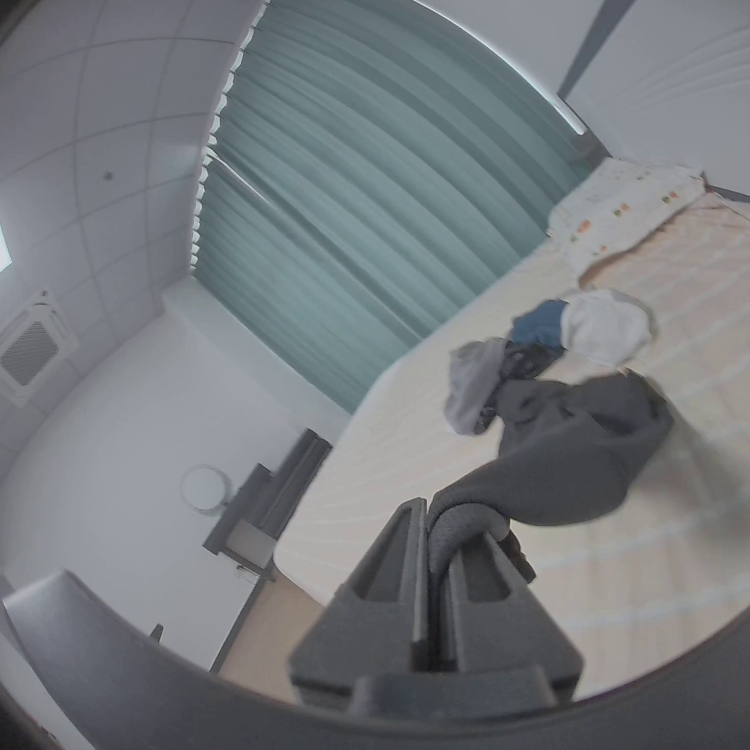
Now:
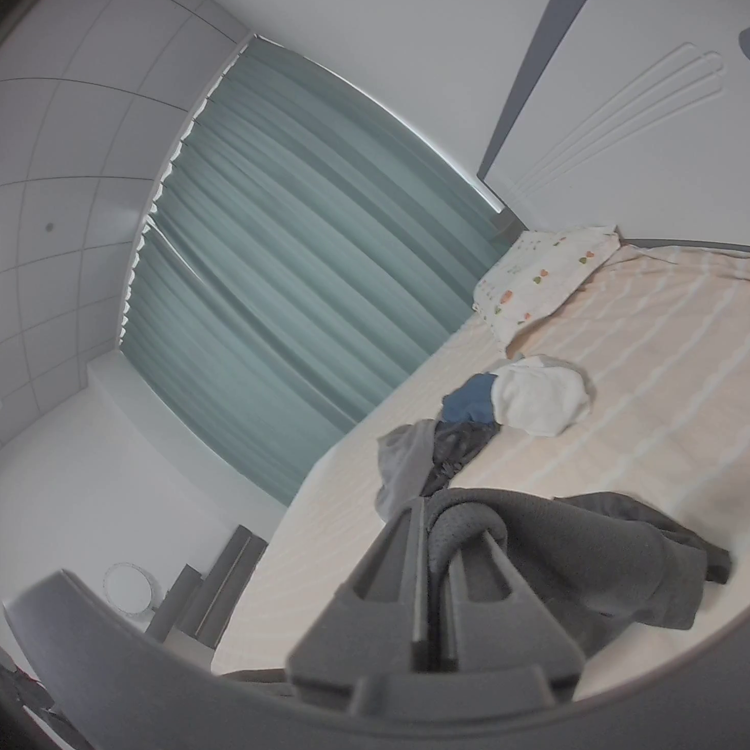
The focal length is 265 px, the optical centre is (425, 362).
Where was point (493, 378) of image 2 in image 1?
[563, 304]
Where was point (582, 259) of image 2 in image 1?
[665, 198]
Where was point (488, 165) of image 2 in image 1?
[570, 86]
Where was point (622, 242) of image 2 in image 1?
[707, 188]
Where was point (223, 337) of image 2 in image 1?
[294, 256]
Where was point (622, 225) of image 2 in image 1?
[708, 171]
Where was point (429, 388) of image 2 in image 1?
[499, 309]
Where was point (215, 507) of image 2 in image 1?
[286, 413]
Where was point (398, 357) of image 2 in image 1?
[466, 277]
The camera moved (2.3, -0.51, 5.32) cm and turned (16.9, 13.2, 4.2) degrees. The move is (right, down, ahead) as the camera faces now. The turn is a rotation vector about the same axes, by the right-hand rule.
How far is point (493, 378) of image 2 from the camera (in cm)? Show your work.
In image 1: (563, 304)
Lens distortion: too large to triangulate
Estimated depth ≈ 45.4 cm
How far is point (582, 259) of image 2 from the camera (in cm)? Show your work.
In image 1: (665, 198)
Lens distortion: too large to triangulate
Estimated depth ≈ 58.4 cm
